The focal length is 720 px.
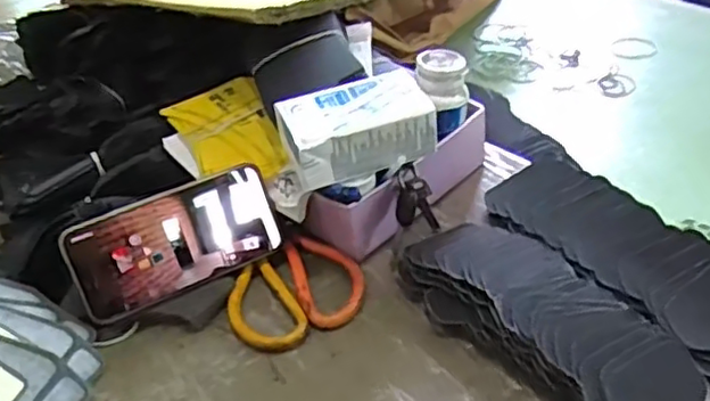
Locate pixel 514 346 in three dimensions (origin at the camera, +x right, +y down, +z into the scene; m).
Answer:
(0.104, 0.095, 0.467)

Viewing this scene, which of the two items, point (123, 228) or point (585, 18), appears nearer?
point (123, 228)

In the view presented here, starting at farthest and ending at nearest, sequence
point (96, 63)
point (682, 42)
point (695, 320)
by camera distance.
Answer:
point (682, 42) > point (96, 63) > point (695, 320)

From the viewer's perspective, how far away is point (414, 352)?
50.2 centimetres

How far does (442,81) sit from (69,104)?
0.350m

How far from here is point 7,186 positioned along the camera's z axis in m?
0.609

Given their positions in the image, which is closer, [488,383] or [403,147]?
[488,383]

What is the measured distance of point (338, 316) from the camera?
0.533 meters

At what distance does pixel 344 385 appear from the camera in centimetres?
49.0

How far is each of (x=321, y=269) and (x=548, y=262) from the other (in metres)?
0.179

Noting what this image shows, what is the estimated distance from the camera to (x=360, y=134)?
0.513 meters

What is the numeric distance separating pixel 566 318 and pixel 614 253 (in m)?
0.077

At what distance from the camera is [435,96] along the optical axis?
1.852 ft

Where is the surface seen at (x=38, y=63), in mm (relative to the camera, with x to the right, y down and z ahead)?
(-366, -158, 827)

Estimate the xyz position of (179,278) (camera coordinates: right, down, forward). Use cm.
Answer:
(-13.5, 6.0, 54.9)

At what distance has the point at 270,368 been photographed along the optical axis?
0.510 metres

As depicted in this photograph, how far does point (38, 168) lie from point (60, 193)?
53mm

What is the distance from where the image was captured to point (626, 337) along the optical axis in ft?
1.495

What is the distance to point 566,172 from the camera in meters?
0.577

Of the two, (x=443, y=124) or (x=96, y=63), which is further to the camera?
(x=96, y=63)

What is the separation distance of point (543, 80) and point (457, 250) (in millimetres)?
388

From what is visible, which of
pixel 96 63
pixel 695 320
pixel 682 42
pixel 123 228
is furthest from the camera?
pixel 682 42

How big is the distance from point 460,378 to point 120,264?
0.261 metres
